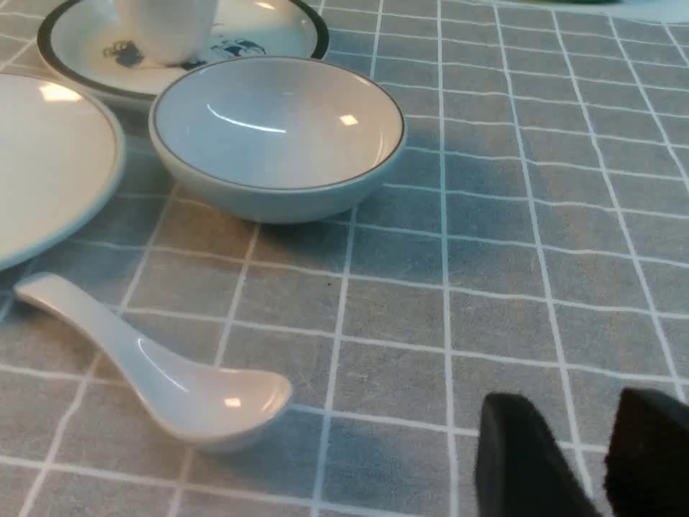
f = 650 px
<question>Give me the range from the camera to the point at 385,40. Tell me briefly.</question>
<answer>The point at 385,40 appears at a camera distance of 50.7 cm.</answer>
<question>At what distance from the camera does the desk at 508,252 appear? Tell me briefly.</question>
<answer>The range from the camera to the desk at 508,252 is 33.7 cm.</answer>
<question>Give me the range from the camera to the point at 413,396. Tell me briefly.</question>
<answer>The camera sees the point at 413,396 at a depth of 26.7 cm.</answer>
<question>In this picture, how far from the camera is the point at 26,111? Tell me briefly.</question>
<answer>Along the camera's viewing axis, the point at 26,111 is 37.2 cm out.</answer>
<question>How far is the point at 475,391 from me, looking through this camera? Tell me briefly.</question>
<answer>The estimated depth of the point at 475,391 from the camera is 27.1 cm.</answer>
